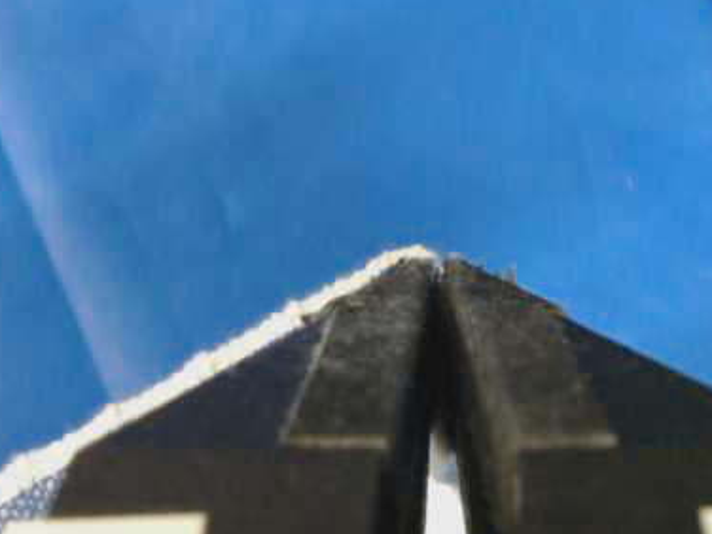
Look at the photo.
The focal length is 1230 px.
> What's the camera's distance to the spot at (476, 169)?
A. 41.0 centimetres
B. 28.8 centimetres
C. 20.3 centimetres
B
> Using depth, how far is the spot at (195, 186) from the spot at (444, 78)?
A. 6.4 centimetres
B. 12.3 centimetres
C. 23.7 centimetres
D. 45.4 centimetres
A
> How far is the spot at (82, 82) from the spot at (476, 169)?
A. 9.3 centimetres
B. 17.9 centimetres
A
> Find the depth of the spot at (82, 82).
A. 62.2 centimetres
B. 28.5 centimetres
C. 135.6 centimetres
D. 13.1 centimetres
B
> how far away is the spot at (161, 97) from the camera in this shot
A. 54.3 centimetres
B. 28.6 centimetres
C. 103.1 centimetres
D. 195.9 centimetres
B
